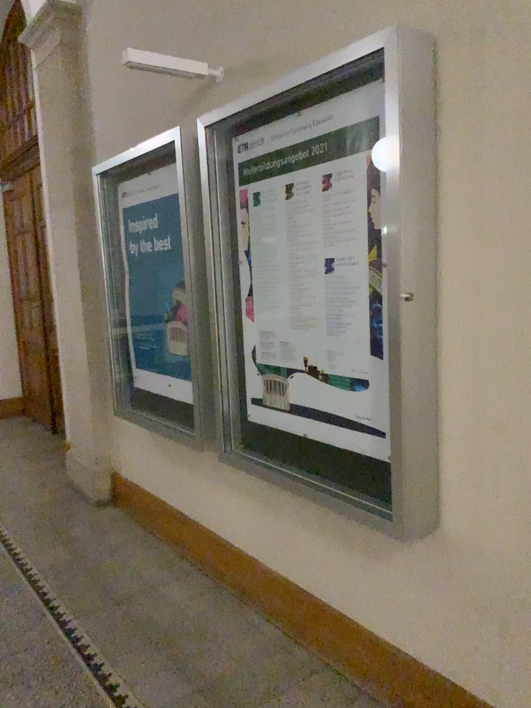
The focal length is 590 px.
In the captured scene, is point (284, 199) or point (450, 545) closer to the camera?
point (450, 545)

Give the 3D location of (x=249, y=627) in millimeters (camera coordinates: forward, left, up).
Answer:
(2576, 67, -1229)

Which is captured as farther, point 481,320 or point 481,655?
point 481,655

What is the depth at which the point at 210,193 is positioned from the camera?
257 centimetres

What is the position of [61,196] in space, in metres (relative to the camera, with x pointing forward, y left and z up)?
(4.16, 1.43, 1.06)

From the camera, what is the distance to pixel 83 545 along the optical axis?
348 cm

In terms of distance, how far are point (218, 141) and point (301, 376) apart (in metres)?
1.06

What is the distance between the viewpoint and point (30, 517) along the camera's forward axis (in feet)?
12.8

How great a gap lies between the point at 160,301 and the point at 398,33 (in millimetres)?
1870

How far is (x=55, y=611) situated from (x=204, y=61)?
265cm

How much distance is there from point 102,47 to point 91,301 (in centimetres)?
159

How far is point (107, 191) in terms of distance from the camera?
3383 mm

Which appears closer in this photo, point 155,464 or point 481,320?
point 481,320

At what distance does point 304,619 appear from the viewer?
244cm

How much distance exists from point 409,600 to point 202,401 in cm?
121

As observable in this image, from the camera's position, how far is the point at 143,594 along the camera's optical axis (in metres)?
2.90

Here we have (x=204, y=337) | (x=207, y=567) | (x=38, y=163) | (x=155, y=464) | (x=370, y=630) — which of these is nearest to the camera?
(x=370, y=630)

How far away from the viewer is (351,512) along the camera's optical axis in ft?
6.39

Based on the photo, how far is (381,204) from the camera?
5.67 ft

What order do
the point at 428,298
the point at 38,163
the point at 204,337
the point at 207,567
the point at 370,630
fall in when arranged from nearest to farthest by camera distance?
the point at 428,298
the point at 370,630
the point at 204,337
the point at 207,567
the point at 38,163

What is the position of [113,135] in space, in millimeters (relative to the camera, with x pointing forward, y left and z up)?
(3582, 916, 1279)

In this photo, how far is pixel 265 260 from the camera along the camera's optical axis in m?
2.34

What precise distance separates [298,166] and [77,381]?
2.83 metres
